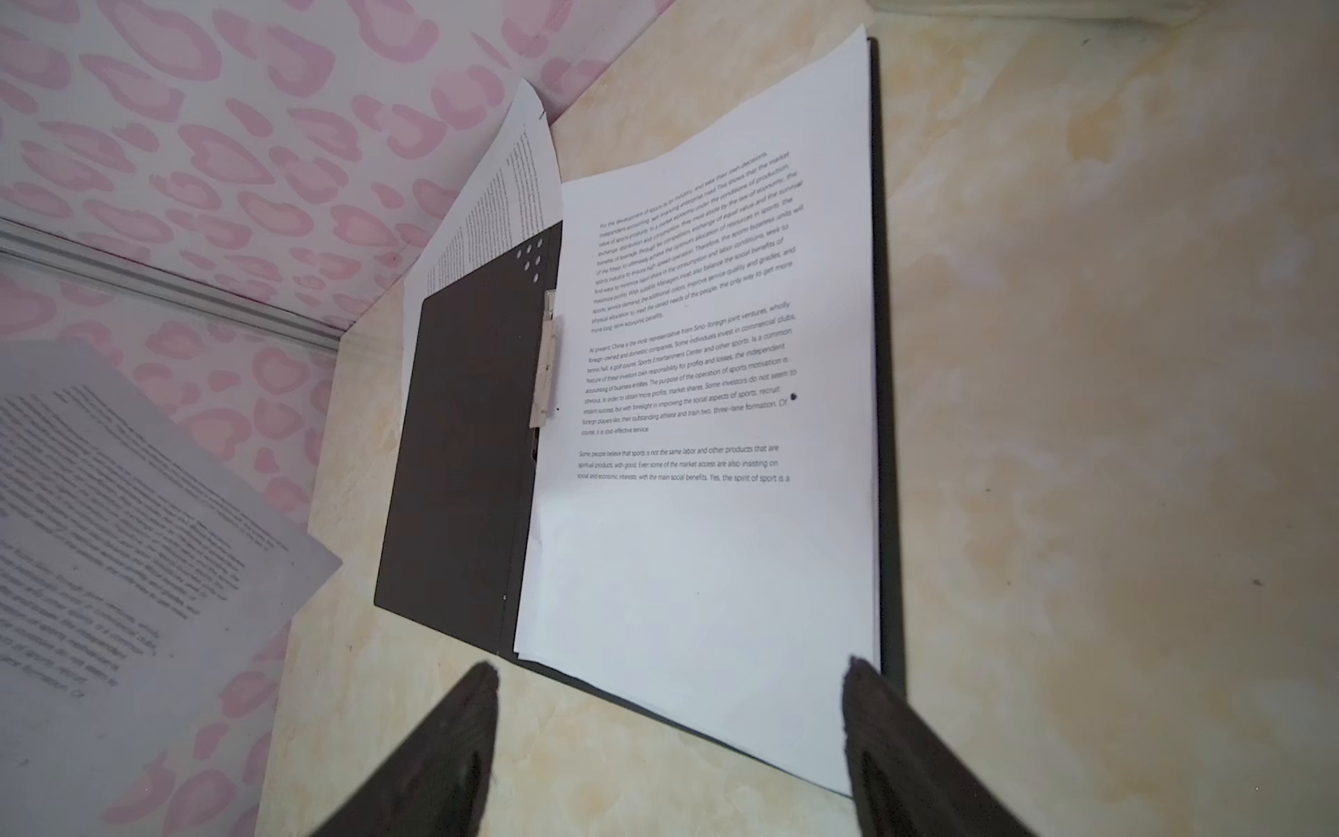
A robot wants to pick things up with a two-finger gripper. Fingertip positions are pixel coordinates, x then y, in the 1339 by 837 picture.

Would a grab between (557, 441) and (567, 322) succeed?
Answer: Yes

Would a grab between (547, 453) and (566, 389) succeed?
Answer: No

